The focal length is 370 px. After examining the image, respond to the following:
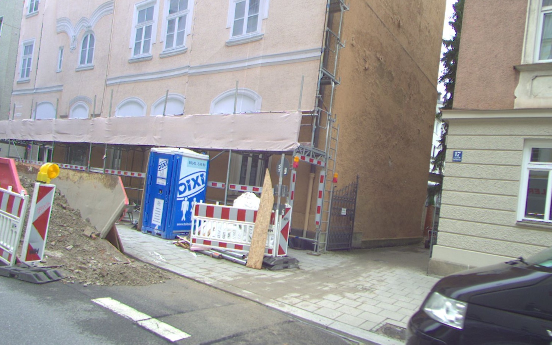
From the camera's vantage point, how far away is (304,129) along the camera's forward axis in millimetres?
11206

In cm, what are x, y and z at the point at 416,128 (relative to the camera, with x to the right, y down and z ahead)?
(645, -194, 1670)

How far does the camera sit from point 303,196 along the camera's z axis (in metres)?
10.9

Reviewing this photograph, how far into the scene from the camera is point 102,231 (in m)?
7.40

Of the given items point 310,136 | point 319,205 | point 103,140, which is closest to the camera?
point 319,205

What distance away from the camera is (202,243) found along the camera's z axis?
8.38 m

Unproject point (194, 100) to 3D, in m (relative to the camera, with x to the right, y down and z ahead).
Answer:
(-2.63, -2.24, 12.27)

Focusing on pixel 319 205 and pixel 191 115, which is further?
pixel 191 115

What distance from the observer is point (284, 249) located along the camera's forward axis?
795 cm

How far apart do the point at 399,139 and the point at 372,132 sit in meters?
2.66

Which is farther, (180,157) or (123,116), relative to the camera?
(123,116)

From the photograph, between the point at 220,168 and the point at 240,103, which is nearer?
the point at 240,103

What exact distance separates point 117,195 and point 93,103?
10.4 meters

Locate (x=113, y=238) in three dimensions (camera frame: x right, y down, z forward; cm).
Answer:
(-330, 130, 762)

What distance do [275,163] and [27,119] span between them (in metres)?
13.4

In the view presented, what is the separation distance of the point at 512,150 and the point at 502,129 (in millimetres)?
488

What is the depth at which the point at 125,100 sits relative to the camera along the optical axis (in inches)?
578

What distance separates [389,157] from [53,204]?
463 inches

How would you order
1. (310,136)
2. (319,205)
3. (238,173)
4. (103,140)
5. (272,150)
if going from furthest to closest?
(103,140) > (238,173) > (310,136) > (319,205) > (272,150)

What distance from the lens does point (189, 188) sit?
9.82m

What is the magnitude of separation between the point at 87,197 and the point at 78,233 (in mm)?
1100

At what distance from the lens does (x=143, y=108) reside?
1393cm

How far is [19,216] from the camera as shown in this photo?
5299mm
